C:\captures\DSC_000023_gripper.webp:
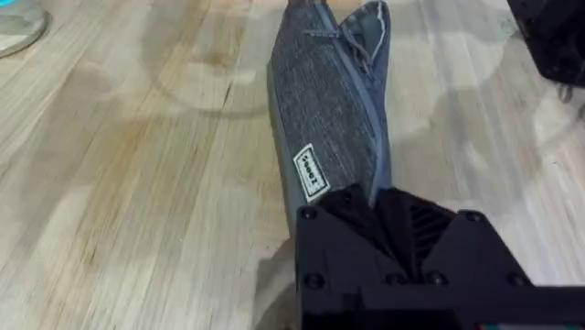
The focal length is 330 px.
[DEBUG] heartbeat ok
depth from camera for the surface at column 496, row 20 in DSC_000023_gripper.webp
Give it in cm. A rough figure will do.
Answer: The depth is 49 cm.
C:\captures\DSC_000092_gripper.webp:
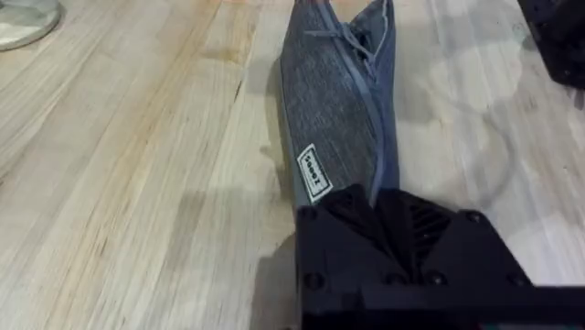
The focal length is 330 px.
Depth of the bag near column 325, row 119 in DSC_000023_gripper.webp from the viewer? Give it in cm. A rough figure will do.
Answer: 22 cm or so.
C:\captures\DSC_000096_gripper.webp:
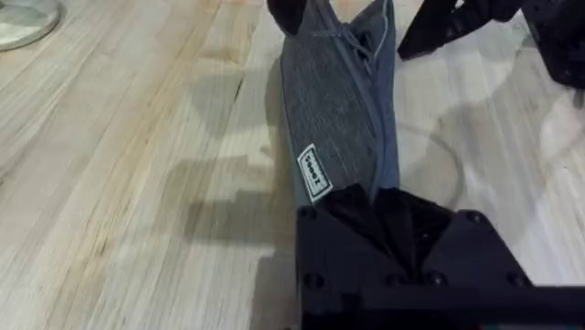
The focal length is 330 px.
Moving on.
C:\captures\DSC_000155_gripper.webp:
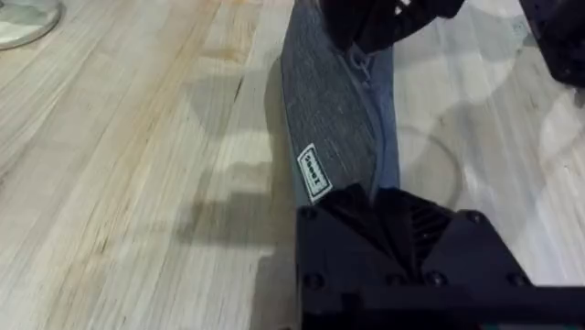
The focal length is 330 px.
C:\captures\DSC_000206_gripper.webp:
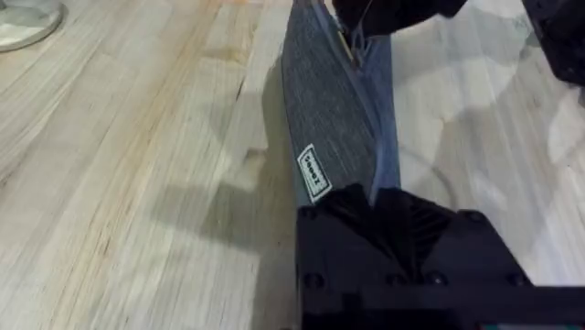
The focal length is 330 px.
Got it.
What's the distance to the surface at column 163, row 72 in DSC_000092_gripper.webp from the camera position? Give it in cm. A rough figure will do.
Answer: The depth is 31 cm.
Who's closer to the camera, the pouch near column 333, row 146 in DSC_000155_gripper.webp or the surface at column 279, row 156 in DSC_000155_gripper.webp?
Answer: Should be the pouch near column 333, row 146 in DSC_000155_gripper.webp.
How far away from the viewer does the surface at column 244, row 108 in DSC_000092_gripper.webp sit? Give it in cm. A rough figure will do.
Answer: Depth: 31 cm.
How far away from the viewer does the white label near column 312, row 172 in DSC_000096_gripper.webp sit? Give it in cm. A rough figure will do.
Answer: The white label near column 312, row 172 in DSC_000096_gripper.webp sits about 24 cm away.
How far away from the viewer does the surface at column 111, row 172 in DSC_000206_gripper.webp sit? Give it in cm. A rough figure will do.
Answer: That's 25 cm.
